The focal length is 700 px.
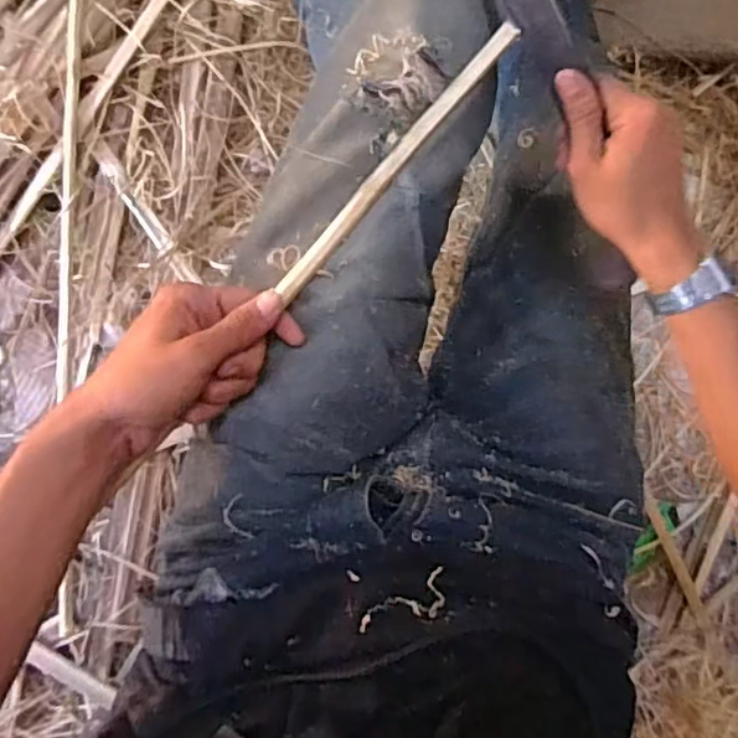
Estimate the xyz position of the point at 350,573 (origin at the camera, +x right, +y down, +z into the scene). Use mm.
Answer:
(-9, 123, 448)

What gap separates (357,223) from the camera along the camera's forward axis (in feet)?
1.482

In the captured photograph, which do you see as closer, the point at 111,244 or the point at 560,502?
the point at 560,502

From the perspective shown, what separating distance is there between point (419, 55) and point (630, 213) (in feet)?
0.555

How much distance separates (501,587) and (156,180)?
2.121 feet

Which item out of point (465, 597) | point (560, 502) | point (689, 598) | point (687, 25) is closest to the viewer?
point (465, 597)

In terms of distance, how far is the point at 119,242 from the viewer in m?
0.882

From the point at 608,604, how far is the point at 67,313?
67.7 cm

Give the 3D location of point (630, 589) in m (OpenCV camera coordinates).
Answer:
(0.338, 0.279, 0.897)

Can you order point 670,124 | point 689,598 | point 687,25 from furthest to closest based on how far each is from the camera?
point 689,598
point 687,25
point 670,124

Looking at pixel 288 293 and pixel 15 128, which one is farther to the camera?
pixel 15 128

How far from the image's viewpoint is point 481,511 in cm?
47.8

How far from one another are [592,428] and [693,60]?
54.0 cm

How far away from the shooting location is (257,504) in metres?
0.500

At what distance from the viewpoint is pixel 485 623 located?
44.8 cm

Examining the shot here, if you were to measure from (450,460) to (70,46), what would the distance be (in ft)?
2.249

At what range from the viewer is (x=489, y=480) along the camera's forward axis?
1.701ft

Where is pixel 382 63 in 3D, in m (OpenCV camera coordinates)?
(0.009, -0.193, 0.424)

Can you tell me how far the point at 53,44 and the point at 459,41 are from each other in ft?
2.040

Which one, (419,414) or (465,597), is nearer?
(465,597)

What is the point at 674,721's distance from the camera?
0.811 meters

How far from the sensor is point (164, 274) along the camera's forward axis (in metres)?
0.860

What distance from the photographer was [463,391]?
1.847ft
